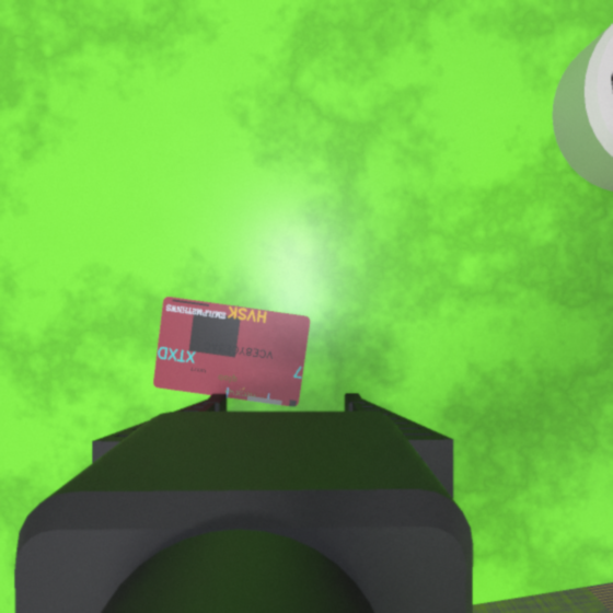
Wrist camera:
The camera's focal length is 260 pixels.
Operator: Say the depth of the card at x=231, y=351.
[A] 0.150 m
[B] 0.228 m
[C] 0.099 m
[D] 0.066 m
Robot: [A]
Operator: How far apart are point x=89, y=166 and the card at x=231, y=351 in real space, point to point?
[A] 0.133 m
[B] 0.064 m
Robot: [A]
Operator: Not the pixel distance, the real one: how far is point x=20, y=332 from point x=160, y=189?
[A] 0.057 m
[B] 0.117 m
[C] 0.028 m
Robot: [B]
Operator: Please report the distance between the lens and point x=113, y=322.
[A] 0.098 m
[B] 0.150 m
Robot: [B]
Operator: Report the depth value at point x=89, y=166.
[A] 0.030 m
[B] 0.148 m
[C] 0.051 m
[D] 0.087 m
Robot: [B]
